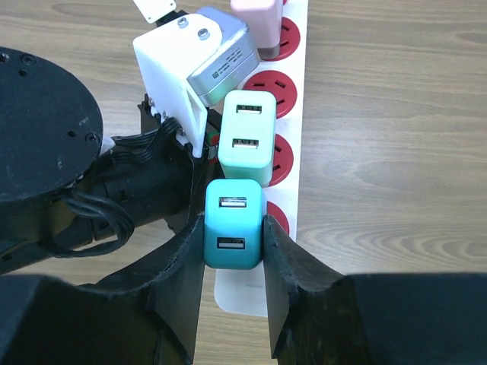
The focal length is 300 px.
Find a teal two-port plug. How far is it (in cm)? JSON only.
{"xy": [236, 204], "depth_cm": 12.0}
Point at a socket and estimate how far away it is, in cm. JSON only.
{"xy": [272, 81], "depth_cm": 15.7}
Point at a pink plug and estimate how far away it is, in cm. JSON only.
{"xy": [262, 14], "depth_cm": 14.2}
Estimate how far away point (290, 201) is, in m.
0.16
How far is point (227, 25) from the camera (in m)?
0.14
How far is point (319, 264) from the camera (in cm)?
8.7
